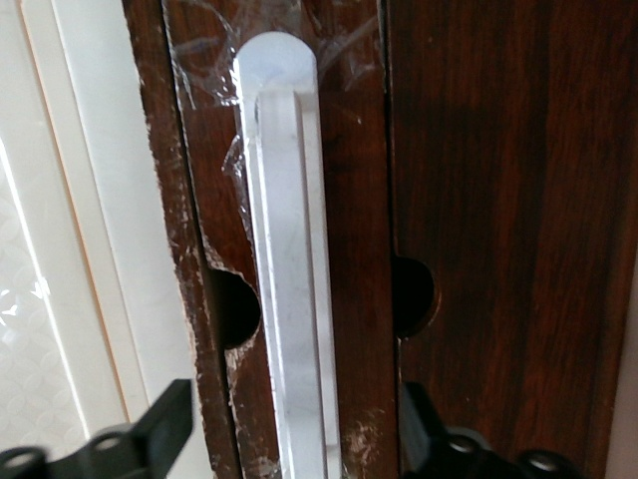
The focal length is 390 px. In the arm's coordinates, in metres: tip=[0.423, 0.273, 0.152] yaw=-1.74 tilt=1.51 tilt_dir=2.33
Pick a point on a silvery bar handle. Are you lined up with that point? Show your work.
Silvery bar handle: at (289, 299)
Spot straight below the gripper: (293, 368)
Gap right in the picture: about -0.020 m
Gap up in the picture: about 0.028 m
Picture right, in the arm's axes = (cos(yaw), sin(yaw)) = (cos(-1.74), sin(-1.74)) = (-0.168, -0.986)
Picture up, in the arm's axes = (-sin(yaw), cos(yaw)) = (0.986, -0.168)
Move = gap right * picture right + gap up * picture up = -0.020 * (-0.168, -0.986) + 0.028 * (0.986, -0.168) = (0.031, 0.015) m
Goal = tip + move = (0.423, 0.273) + (0.031, 0.015) = (0.454, 0.288) m
Distance to move = sqrt(0.031^2 + 0.015^2) = 0.034 m
Lined up (within 0.02 m)? 0.034 >= 0.02, so no
